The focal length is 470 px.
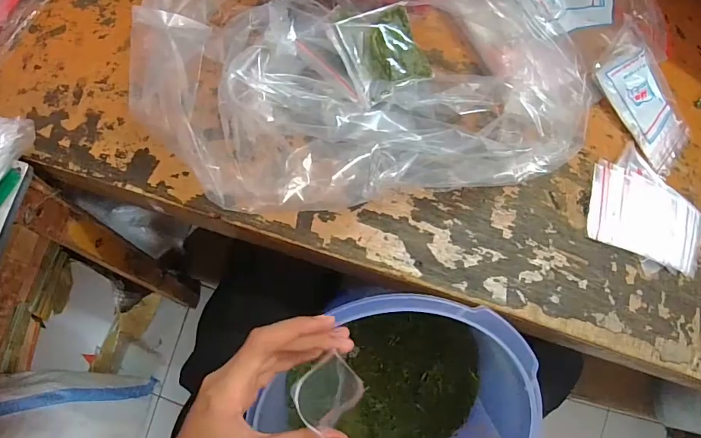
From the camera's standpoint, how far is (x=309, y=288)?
561mm

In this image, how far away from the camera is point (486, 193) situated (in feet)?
1.246

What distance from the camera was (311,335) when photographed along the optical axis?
0.257m

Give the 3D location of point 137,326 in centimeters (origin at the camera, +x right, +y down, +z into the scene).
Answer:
(-50.1, 25.0, 99.5)

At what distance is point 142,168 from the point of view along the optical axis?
13.86 inches

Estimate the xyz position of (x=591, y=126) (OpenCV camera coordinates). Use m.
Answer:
(0.237, -0.093, 0.405)

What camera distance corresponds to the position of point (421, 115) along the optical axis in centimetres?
38.8

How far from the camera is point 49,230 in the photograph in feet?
1.262

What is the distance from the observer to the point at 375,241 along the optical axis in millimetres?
357

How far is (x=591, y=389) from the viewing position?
1106 mm

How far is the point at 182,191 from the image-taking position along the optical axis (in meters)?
0.351

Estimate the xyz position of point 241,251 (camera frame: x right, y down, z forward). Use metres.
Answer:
(-0.127, 0.038, 0.530)
